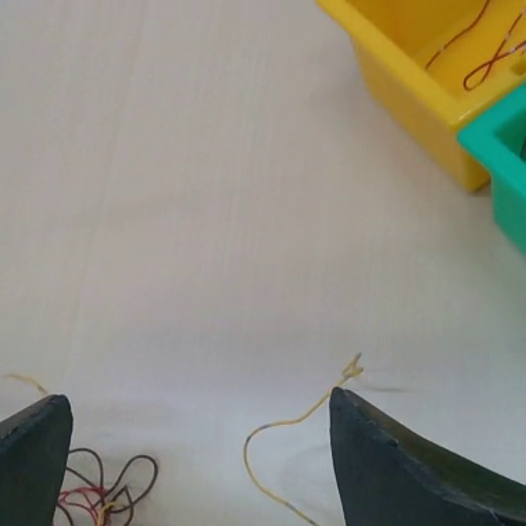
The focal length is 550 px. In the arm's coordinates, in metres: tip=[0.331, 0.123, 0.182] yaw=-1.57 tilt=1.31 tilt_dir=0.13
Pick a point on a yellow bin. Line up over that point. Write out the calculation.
Yellow bin: pixel (419, 46)
Where the gripper would land: (349, 479)
Error right in the image ≈ 0.074 m
Error up in the image ≈ 0.247 m
Image right, in the arm's axes = (cos(yaw), sin(yaw)) = (cos(-1.57), sin(-1.57)) = (0.001, -1.000)
Image up, in the arm's axes = (-sin(yaw), cos(yaw)) = (1.000, 0.001)
Move = error right × image right + error up × image up = 0.074 × (0.001, -1.000) + 0.247 × (1.000, 0.001) = (0.247, -0.074) m
Target = tip + move = (0.331, 0.123) + (0.247, -0.074) = (0.578, 0.049) m
Length of the move = √(0.247² + (-0.074)²) = 0.258 m
Lined up already (within 0.02 m)? 0.258 ≥ 0.02, so no
